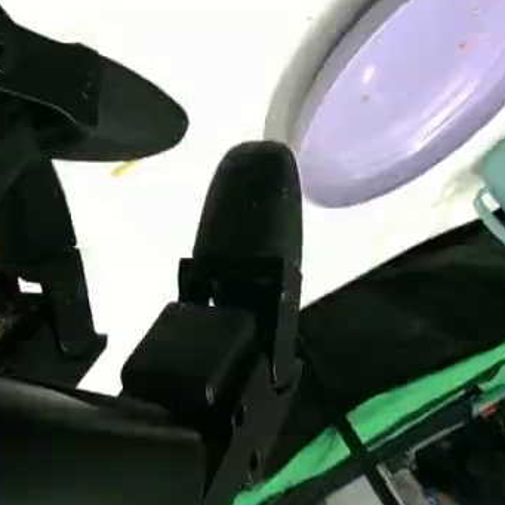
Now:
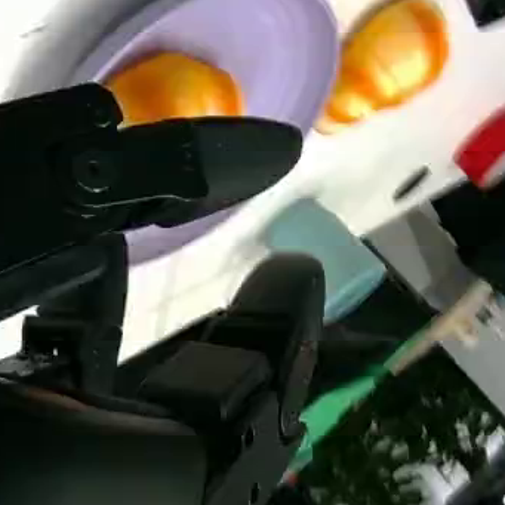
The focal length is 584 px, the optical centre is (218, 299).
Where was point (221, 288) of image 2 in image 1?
[432, 219]
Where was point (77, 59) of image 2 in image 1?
[336, 36]
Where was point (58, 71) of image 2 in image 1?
[320, 48]
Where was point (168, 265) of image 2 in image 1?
[387, 200]
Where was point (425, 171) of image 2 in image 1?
out of view
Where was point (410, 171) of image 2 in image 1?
out of view
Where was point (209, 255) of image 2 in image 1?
[425, 189]
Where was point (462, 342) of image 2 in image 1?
out of view
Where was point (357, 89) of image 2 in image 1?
out of view
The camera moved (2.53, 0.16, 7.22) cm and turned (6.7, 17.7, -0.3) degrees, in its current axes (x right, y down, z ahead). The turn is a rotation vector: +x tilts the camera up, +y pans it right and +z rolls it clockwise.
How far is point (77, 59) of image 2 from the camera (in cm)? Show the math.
In image 1: (336, 36)
Lens distortion: small
With the camera's turn undone = (336, 36) rotated by (-6.7, -17.7, 0.3) degrees = (154, 118)
Parallax in x = 154 − 77 = 77 px
Pixels from centre = 154 − 218 = -64 px
Depth = (focal length × move right − pixels from centre × move ahead) ÷ parallax = (584 × 2.53 − (-64) × 7.22) ÷ 77 = (1477.52 − (-462.08)) ÷ 77 = 1939.6 ÷ 77 = 25.2 cm
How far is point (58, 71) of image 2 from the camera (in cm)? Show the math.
In image 1: (320, 48)
Lens distortion: small
With the camera's turn undone = (320, 48) rotated by (-6.7, -17.7, 0.3) degrees = (139, 127)
Parallax in x = 139 − 58 = 81 px
Pixels from centre = 139 − 218 = -79 px
Depth = (focal length × move right − pixels from centre × move ahead) ÷ parallax = (584 × 2.53 − (-79) × 7.22) ÷ 81 = (1477.52 − (-570.38)) ÷ 81 = 2047.9 ÷ 81 = 25.3 cm
